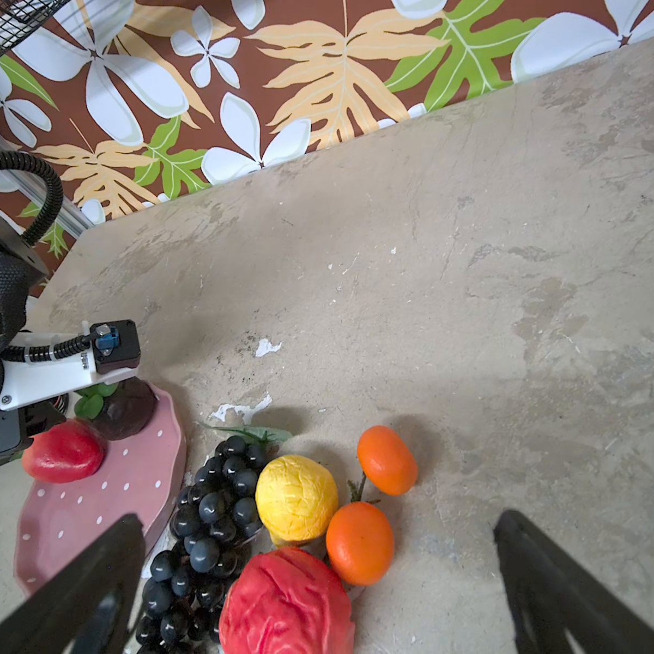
### you're the gripper. is the pink dotted fruit bowl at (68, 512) less than 20 cm from your fingertips? Reply YES or NO.
NO

### Q: lateral offset of the lemon from the end effector's fingertips.
1.3 cm to the left

### With 5 cm more along my pointing direction, would I still be short of the lemon? Reply YES or NO.
YES

